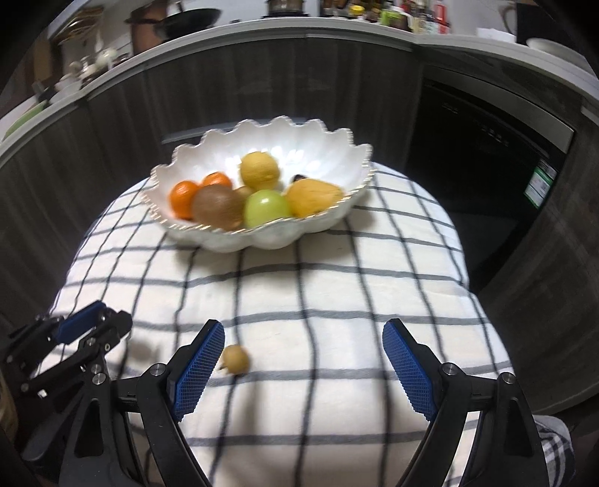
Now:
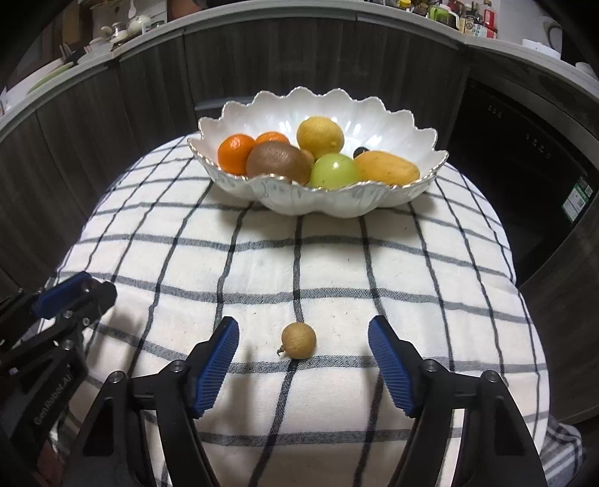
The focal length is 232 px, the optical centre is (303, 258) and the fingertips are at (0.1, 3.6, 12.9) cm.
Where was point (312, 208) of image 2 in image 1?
[245, 245]
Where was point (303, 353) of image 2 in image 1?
[239, 370]
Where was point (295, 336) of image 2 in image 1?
[229, 356]
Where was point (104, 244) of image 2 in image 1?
[86, 287]
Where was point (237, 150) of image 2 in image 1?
[183, 196]
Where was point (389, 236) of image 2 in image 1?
[322, 258]
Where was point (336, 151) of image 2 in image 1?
[272, 183]
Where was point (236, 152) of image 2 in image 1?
[182, 198]
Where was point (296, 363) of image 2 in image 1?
[237, 378]
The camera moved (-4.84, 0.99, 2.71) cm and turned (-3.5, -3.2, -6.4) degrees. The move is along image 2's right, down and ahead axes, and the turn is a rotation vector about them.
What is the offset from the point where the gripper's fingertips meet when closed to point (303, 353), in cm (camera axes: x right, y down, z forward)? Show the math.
Match in image 1: (239, 370)
Lens distortion: too large to triangulate
Depth by eye ~ 13.3 cm
Right of the camera ~ 0.0 cm
Down from the camera ~ 5.8 cm
From the fingertips = (right, down, depth) - fingertips = (0.0, 5.8, 13.3) - (0.1, 3.6, 12.9) = (-0.1, 2.2, 0.4) cm
Between the fingers? no
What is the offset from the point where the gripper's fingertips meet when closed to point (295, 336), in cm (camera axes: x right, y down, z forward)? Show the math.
Match in image 1: (229, 356)
Lens distortion: too large to triangulate
Depth by eye ~ 13.4 cm
Right of the camera ~ -0.5 cm
Down from the camera ~ 4.7 cm
From the fingertips = (right, down, depth) - fingertips = (-0.5, 4.7, 13.4) - (0.1, 3.6, 12.9) = (-0.6, 1.1, 0.5) cm
Between the fingers? maybe
